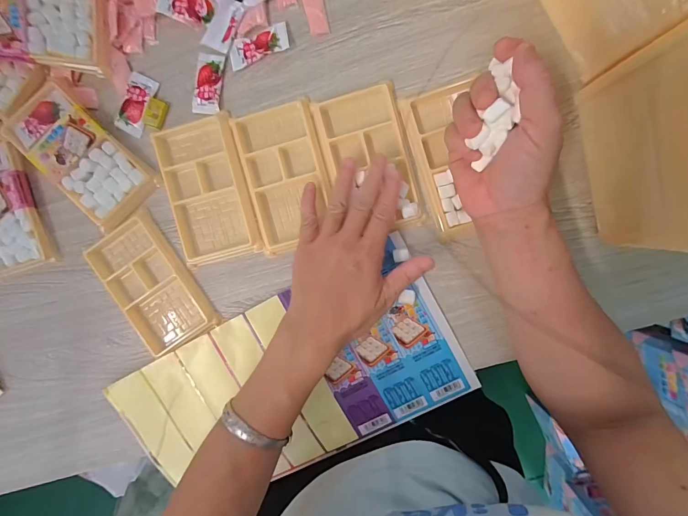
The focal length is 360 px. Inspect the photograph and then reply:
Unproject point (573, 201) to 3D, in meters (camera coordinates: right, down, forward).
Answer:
(0.215, -0.053, 0.336)

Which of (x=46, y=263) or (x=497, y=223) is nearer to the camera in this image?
(x=497, y=223)

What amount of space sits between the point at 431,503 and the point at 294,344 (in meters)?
0.190

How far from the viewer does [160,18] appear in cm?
35.5

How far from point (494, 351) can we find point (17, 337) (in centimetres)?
49.0

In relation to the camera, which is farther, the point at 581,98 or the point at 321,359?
the point at 581,98

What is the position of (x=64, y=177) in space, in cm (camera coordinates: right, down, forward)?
(-26.8, -7.7, 34.6)

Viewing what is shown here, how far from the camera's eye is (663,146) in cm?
24.5

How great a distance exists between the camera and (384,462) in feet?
1.104

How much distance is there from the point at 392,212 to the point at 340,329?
0.110m

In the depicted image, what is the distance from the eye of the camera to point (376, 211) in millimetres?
310

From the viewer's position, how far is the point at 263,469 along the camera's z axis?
28.9 cm

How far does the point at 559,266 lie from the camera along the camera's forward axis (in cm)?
27.3

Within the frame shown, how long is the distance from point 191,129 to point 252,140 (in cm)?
6.3

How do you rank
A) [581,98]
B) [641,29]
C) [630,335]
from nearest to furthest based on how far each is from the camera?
[641,29] → [581,98] → [630,335]

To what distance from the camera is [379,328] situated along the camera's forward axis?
350 millimetres

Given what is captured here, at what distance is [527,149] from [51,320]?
1.537ft

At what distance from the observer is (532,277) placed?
27.8cm

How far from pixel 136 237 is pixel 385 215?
0.847 feet

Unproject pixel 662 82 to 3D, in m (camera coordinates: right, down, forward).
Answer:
(0.209, -0.115, 0.236)

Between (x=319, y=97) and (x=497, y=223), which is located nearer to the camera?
(x=497, y=223)

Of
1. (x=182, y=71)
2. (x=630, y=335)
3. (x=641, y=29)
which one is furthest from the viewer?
(x=630, y=335)

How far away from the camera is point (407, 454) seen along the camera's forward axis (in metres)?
0.341
